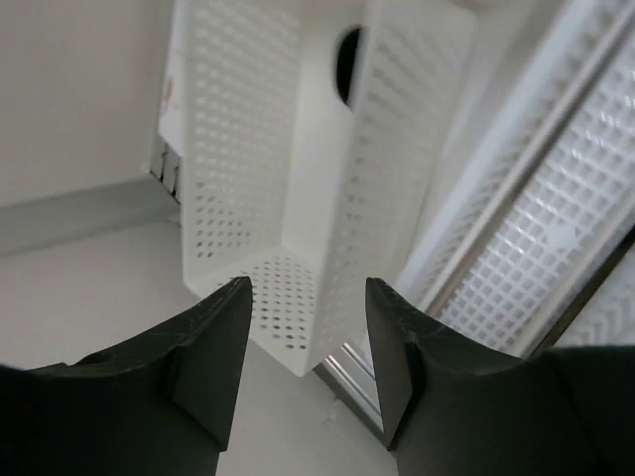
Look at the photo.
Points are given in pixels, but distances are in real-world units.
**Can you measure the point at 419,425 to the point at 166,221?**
About 571 mm.

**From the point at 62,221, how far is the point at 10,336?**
Straight line: 150 mm.

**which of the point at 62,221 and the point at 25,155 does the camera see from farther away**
I'd go with the point at 62,221.

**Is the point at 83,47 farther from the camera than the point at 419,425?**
yes

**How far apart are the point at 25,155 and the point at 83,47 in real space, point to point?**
Just about 123 mm.

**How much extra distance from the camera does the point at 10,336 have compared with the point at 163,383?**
306 mm.

